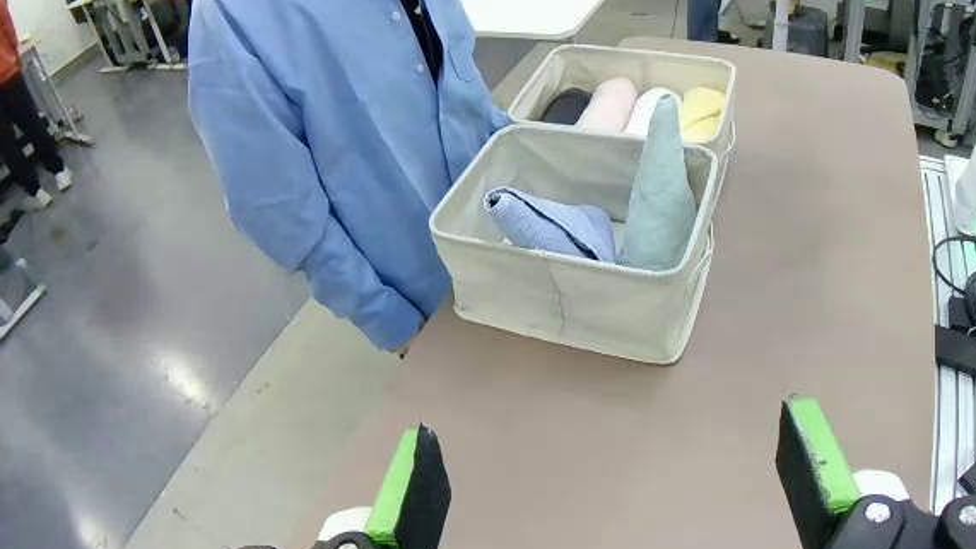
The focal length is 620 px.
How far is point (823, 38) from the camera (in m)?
2.62
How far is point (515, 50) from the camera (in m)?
3.55
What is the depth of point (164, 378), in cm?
187.1
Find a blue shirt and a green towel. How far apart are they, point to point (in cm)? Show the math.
Blue shirt: at (332, 134), depth ≈ 64.7 cm
Green towel: at (662, 209), depth ≈ 65.7 cm
Difference across the image ≈ 37.0 cm
Depth difference = 65.7 - 64.7 = 1.0 cm
Total distance = sqrt(difference across the image^2 + depth difference^2) = sqrt(37.0^2 + 1.0^2) = 37.0 cm
